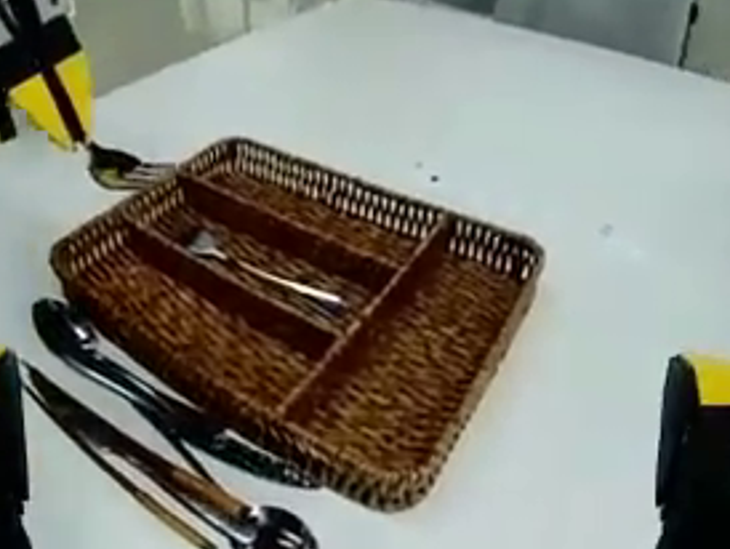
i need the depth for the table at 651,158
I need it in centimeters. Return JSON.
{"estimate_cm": 68.0}
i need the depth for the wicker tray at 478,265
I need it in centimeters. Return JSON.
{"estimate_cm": 51.1}
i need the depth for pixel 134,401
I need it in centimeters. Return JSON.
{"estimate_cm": 39.3}
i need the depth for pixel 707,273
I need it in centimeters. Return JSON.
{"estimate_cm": 51.0}
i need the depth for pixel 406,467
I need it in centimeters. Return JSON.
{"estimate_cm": 36.4}
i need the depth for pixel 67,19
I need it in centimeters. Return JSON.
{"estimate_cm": 24.7}
